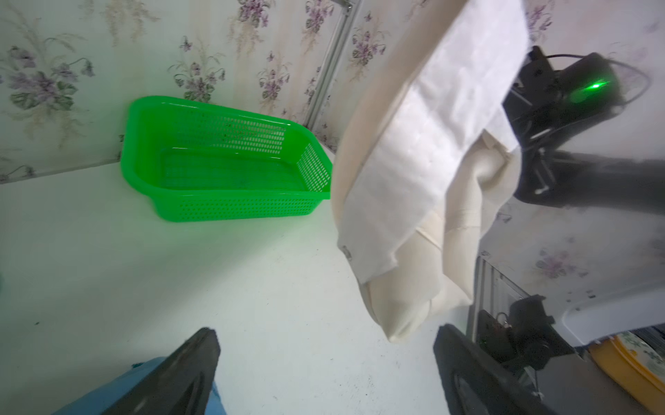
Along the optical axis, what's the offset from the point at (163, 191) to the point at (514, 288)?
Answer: About 15.2 inches
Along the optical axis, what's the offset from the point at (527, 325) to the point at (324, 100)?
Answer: About 17.4 inches
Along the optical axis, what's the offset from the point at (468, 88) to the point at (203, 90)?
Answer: About 17.3 inches
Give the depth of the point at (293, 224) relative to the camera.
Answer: About 20.0 inches
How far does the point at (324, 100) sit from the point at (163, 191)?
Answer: About 26.4 inches
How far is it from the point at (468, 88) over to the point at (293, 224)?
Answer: About 17.6 inches
